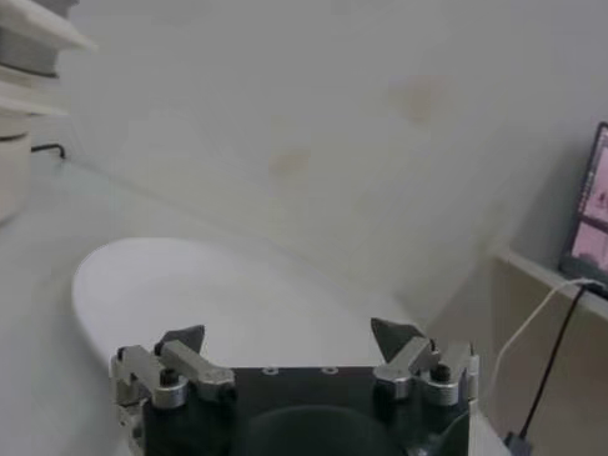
For this photo, is pixel (x=289, y=284) or pixel (x=356, y=355) closer to the camera?
(A) pixel (x=289, y=284)
(B) pixel (x=356, y=355)
B
If you stretched a string from pixel (x=289, y=284) straight to pixel (x=542, y=40), how long would it be?
(A) 115 centimetres
(B) 56 centimetres
B
At what distance from the camera does pixel (x=542, y=40) appear?
(A) 16 centimetres
(B) 8 centimetres
(C) 68 centimetres
(D) 33 centimetres
C
Measure pixel (x=356, y=355) to pixel (x=122, y=126), straight line.
(A) 24 centimetres
(B) 35 centimetres
(C) 51 centimetres
(D) 17 centimetres
C
